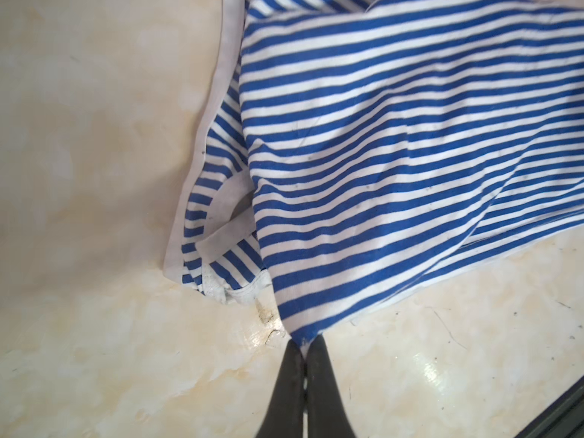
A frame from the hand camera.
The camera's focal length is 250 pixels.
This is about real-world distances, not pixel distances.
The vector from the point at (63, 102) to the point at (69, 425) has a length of 17 cm.
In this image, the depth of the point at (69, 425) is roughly 16 cm.
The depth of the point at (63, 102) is 14 cm.
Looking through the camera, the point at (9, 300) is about 14 cm away.
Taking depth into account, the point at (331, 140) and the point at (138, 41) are 12 cm apart.
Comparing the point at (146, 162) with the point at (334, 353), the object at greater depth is the point at (334, 353).
